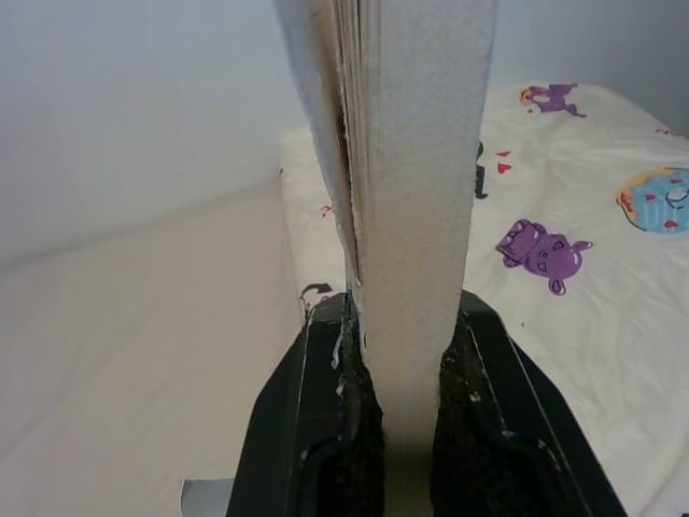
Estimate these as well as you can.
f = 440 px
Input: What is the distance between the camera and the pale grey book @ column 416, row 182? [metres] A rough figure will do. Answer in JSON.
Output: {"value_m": 0.06}
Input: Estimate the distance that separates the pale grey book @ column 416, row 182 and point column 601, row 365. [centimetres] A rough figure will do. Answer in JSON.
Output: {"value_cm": 43}
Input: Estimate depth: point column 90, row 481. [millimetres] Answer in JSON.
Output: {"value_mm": 479}
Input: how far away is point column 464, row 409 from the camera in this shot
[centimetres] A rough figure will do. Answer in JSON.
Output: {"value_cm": 6}
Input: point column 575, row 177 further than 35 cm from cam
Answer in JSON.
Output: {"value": true}
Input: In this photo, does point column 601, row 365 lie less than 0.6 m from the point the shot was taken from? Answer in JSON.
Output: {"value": true}
